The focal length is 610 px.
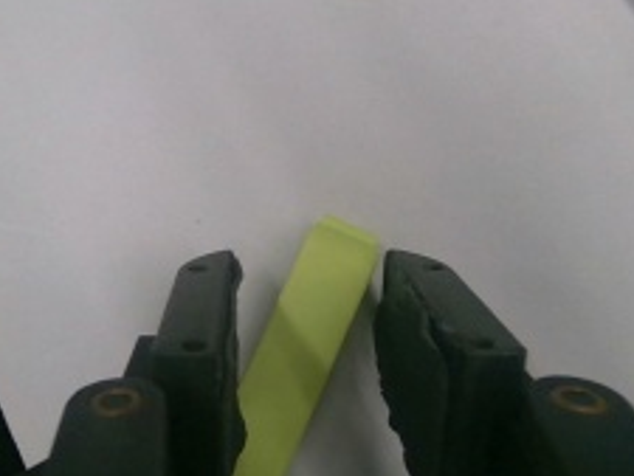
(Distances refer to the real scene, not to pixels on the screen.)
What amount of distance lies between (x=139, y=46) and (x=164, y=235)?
0.040m

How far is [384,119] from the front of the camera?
4.73 inches

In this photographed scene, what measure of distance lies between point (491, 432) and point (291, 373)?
0.129 ft

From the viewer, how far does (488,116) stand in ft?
0.394

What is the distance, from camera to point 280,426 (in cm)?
10.1

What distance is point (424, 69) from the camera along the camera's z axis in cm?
12.2

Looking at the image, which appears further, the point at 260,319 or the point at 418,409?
the point at 260,319

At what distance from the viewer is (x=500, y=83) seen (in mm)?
122

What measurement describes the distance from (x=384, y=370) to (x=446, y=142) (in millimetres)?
49

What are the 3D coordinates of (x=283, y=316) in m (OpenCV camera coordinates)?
(-0.006, 0.013, 0.100)

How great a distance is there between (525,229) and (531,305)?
0.55 inches

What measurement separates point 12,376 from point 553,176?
0.354 ft

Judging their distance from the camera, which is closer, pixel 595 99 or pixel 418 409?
pixel 418 409

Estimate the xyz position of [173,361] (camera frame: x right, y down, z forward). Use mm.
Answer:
(-15, 13, 61)

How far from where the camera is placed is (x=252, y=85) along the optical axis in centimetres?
12.2

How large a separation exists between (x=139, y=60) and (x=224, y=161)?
0.029 meters

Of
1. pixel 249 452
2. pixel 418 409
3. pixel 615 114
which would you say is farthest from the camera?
pixel 615 114

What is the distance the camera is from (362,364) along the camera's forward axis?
0.108m

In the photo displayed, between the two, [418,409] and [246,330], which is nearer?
[418,409]

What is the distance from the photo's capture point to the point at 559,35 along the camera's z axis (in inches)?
4.88

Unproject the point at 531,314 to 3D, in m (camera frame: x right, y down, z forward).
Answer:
(0.038, 0.014, 0.112)

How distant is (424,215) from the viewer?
0.116 meters

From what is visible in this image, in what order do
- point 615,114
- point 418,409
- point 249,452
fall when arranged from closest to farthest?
1. point 418,409
2. point 249,452
3. point 615,114
